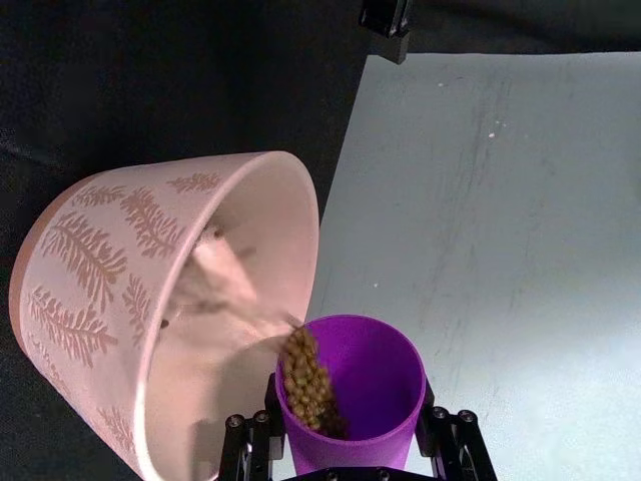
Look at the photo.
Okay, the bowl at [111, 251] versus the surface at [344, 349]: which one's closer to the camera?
bowl at [111, 251]

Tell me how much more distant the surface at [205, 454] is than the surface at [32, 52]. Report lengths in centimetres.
3.4

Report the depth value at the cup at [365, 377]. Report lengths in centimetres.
16.6

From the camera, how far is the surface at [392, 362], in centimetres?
15.8

